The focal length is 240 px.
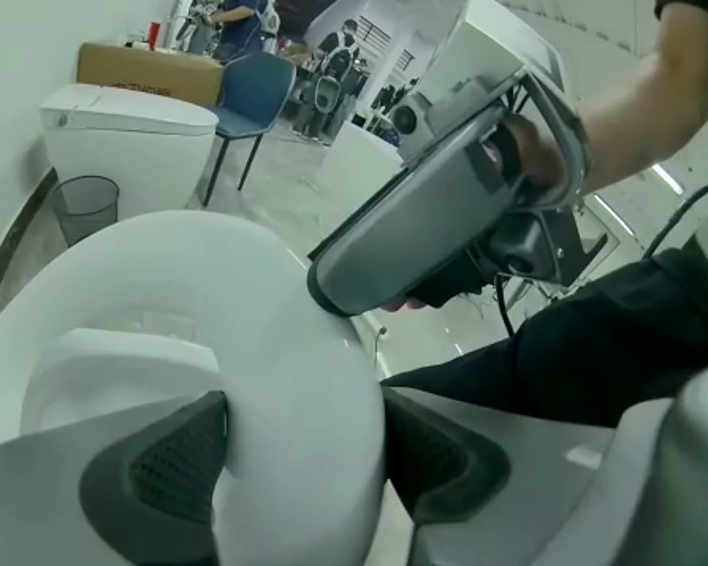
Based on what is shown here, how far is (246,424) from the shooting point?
0.276 feet

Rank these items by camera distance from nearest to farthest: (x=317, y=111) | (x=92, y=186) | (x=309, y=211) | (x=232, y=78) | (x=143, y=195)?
1. (x=92, y=186)
2. (x=143, y=195)
3. (x=232, y=78)
4. (x=309, y=211)
5. (x=317, y=111)

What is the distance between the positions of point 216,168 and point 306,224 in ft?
2.10

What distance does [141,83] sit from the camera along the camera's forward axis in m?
0.69

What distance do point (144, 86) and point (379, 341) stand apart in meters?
1.79

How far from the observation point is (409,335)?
4.324ft

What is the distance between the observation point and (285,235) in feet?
4.17

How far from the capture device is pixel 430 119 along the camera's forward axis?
0.12 m

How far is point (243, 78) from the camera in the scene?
0.97 m

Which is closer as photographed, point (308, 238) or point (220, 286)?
point (220, 286)

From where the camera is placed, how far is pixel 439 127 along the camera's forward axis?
11.4 centimetres

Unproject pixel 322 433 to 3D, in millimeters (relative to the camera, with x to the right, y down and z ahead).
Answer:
(-9, 54, 77)

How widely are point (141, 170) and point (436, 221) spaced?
103.0 centimetres

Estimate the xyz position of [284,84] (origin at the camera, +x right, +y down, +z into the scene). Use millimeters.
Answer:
(-320, -1045, 998)

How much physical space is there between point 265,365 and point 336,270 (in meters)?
0.05

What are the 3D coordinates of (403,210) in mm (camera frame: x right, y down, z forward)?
(14, -20, 66)

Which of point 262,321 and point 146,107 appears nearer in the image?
point 262,321

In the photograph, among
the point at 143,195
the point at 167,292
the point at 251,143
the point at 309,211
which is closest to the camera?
the point at 167,292

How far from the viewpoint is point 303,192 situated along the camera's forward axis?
1741 mm

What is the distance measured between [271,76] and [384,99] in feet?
11.82

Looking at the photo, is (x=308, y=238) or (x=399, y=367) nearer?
(x=399, y=367)

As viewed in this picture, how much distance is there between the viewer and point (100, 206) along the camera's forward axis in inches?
20.14
